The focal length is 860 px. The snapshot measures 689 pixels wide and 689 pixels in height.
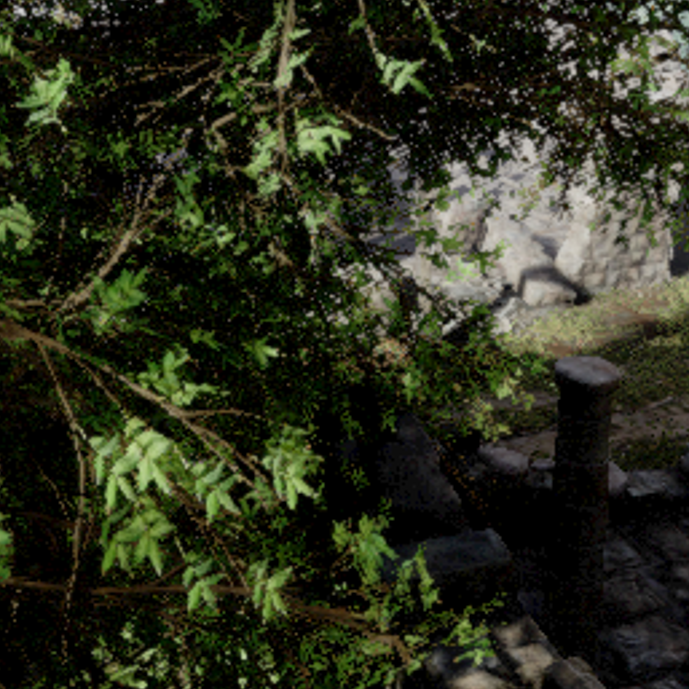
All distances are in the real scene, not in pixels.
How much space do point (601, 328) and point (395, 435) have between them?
18536 millimetres

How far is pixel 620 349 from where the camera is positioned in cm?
2305

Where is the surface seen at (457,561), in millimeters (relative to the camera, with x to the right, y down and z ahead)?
(604, 1257, 5254)

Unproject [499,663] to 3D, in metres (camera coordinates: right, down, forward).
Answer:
(0.77, 1.68, 4.82)

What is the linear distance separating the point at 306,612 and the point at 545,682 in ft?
11.0

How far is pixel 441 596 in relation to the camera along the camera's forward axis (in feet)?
17.0

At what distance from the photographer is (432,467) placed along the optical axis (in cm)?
627

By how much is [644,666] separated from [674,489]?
3.52 m

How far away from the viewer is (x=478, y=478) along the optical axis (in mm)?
12359

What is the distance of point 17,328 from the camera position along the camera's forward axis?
1182mm

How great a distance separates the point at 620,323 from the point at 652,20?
21.9m

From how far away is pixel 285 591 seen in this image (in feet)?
5.04

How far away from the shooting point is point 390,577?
16.8ft

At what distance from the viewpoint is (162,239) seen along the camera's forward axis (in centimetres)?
229

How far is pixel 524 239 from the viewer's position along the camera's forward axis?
27.8 metres

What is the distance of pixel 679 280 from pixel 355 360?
70.9 ft

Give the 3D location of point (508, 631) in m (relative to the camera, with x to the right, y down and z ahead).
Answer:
(0.85, 1.58, 5.04)
